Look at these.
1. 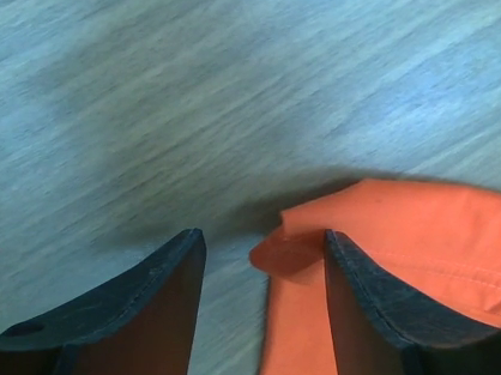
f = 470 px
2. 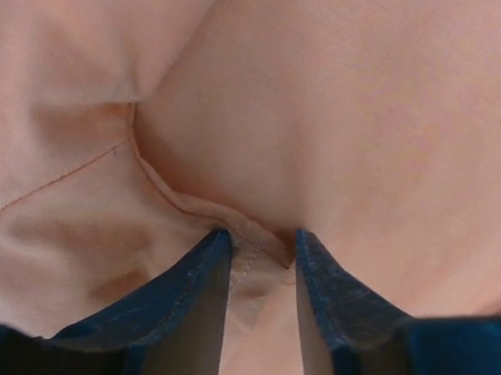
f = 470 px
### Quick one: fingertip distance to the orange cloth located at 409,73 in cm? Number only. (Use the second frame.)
6.6

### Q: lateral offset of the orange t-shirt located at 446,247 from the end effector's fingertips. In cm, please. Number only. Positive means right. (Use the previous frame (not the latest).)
+7.1

